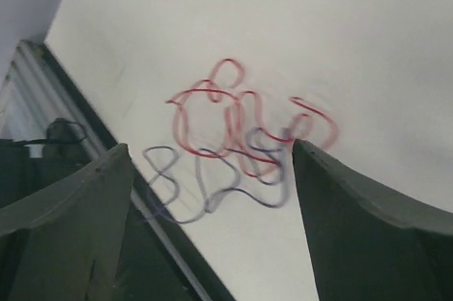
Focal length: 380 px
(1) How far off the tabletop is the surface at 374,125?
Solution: 0.000 m
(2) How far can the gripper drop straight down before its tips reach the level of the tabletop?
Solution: 0.151 m
